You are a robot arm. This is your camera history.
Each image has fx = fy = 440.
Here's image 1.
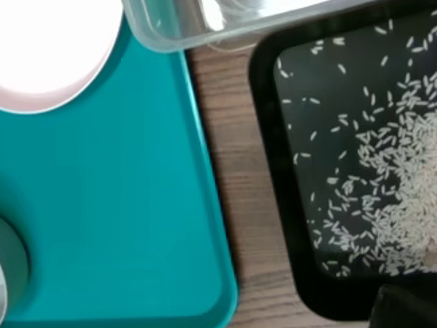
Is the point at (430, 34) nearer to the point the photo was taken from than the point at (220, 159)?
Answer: yes
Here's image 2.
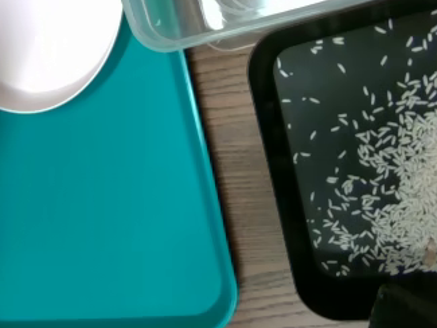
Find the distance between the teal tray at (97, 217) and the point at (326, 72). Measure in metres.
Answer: 0.213
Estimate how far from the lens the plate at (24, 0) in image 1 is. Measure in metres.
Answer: 0.332
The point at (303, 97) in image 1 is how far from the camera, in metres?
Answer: 0.301
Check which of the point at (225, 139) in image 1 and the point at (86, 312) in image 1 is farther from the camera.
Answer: point at (86, 312) in image 1
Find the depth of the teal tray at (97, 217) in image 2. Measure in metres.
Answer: 0.364
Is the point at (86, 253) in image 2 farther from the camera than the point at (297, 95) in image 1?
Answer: yes
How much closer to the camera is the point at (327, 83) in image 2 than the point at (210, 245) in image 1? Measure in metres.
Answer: 0.048
